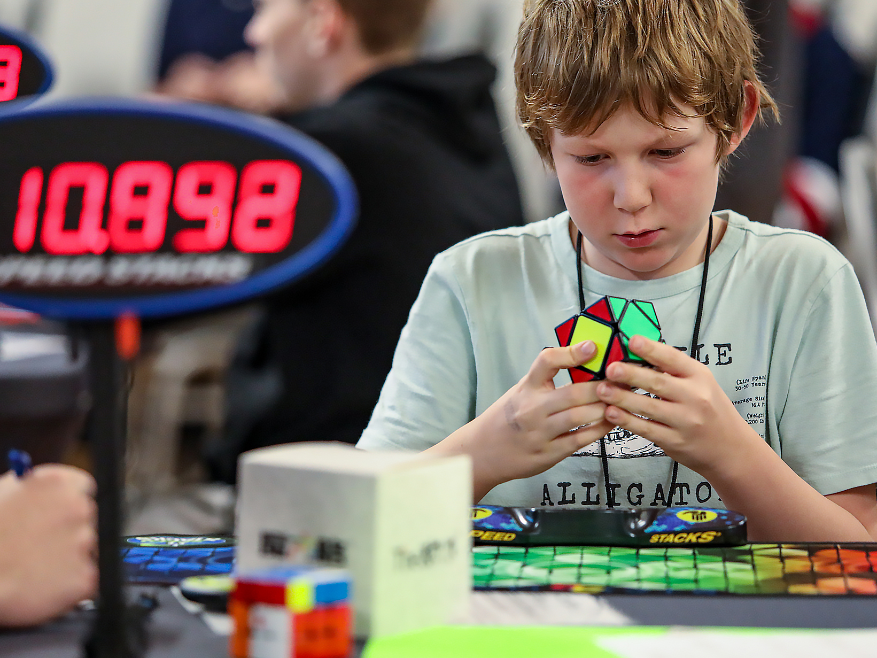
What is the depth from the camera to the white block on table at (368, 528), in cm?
217.7
